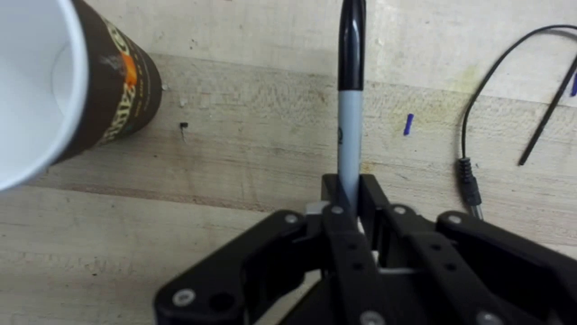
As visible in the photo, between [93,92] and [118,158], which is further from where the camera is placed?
[118,158]

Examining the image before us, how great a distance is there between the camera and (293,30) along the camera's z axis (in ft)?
0.67

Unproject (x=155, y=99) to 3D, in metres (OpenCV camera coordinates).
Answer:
(-0.078, -0.036, 0.191)

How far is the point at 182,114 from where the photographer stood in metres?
0.21

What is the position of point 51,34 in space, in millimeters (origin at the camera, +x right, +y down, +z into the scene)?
(-128, -69, 177)

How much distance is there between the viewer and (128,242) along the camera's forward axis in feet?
0.72

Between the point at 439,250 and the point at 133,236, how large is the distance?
0.633 feet

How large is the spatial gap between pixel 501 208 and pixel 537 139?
0.05 meters

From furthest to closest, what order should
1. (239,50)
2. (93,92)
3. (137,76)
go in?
(239,50) → (137,76) → (93,92)

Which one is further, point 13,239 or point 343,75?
point 13,239

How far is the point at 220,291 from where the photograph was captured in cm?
8.6

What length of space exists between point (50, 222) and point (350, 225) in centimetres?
20.5

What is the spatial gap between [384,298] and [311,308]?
0.74 inches

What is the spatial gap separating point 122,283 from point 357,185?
17.3cm

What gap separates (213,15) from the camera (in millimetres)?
201

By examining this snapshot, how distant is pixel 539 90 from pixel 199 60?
0.22 metres

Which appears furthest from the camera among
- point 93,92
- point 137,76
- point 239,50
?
point 239,50

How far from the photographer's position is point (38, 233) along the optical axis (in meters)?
0.22

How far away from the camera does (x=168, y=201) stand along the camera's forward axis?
21.6 cm

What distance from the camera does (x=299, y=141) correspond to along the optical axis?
21.3 centimetres

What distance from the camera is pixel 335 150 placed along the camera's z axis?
21.4 cm

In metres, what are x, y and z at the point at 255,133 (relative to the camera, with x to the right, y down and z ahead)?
(-0.022, -0.019, 0.211)

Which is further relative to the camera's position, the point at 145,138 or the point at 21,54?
the point at 145,138
